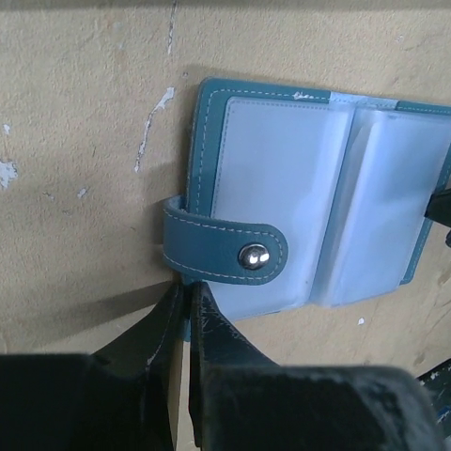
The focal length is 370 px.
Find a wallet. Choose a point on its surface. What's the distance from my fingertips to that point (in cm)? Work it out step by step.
Where the fingertips would meet: pixel (189, 290), depth ~ 14.8 cm
Wallet: pixel (312, 183), depth ~ 15.1 cm
Forward = object depth - fingertip depth = 15.1 - 14.8 = 0.3 cm
Right of the fingertips ~ 5.1 cm
Down from the fingertips ~ -4.3 cm
Total distance = sqrt(forward**2 + right**2 + down**2) = sqrt(0.3**2 + 5.1**2 + (-4.3)**2) = 6.7 cm
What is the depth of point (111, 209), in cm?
12.7
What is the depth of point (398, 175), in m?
0.169
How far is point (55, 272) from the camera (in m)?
0.126
